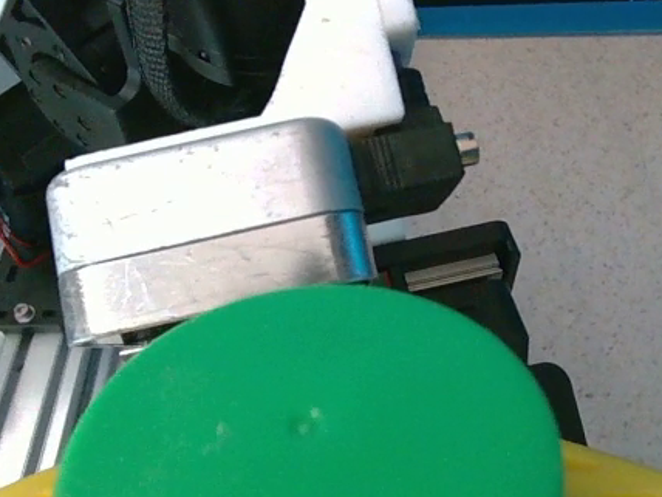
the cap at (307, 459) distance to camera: 5.0 cm
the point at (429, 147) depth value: 8.7 cm
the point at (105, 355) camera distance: 42.3 cm
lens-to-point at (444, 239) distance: 14.2 cm
